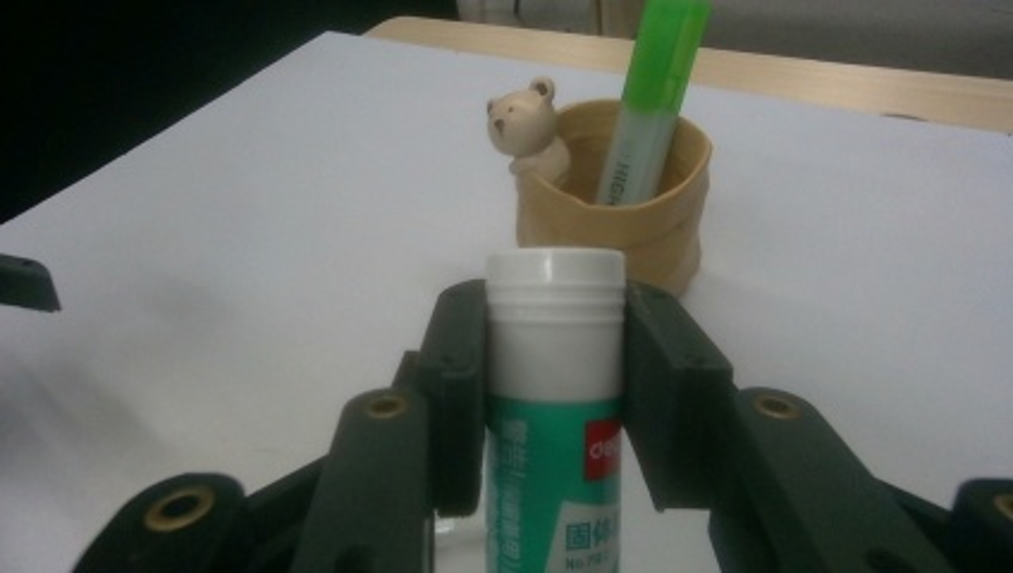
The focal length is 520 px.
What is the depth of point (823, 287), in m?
0.240
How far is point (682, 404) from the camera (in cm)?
6.8
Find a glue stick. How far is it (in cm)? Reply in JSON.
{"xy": [553, 395], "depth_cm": 7.3}
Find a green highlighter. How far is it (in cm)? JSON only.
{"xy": [651, 82], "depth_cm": 19.8}
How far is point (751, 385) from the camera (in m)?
0.214
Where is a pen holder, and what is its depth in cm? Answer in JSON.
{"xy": [622, 216], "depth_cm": 18.5}
